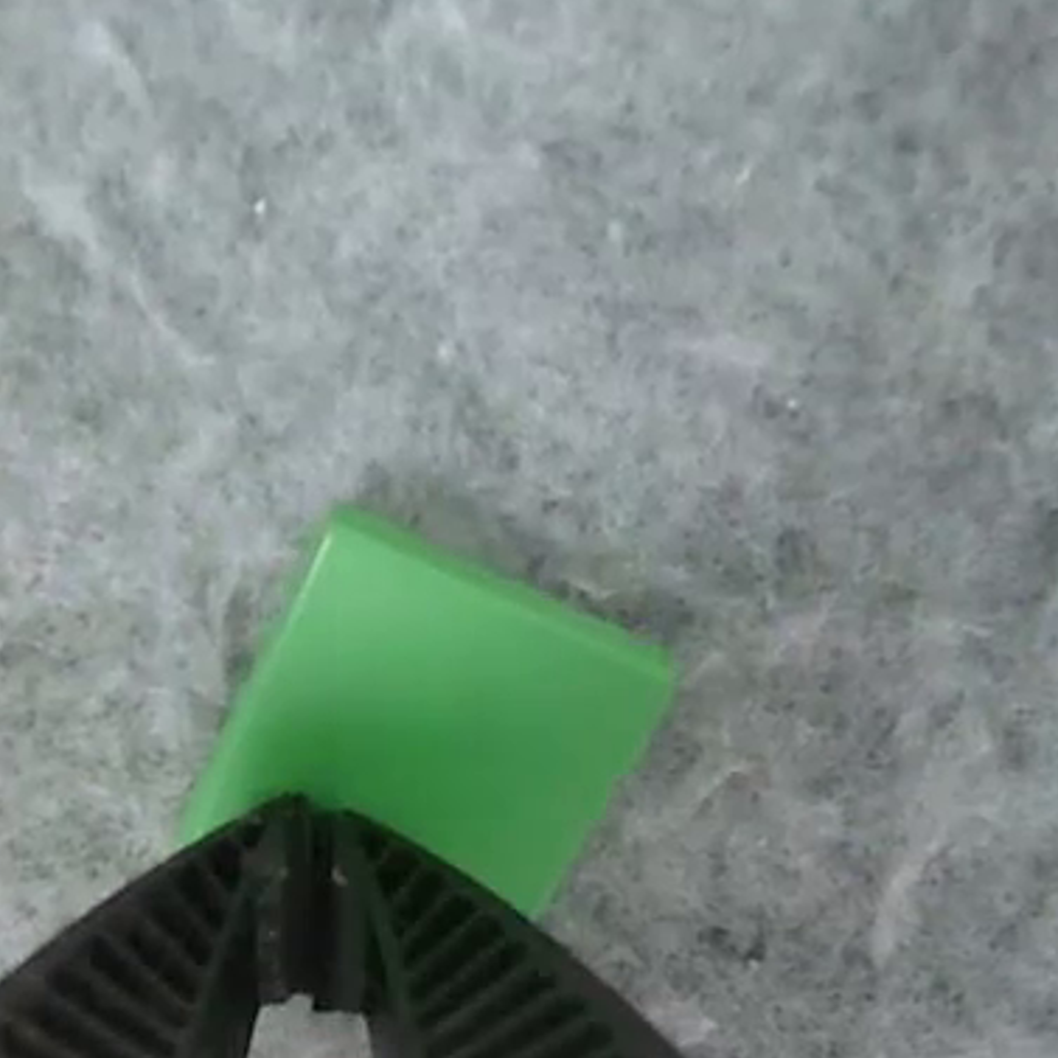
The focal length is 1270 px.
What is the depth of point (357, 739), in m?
0.12
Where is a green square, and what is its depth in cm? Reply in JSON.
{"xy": [433, 697], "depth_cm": 11.8}
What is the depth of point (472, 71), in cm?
11.7
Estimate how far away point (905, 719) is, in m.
0.13
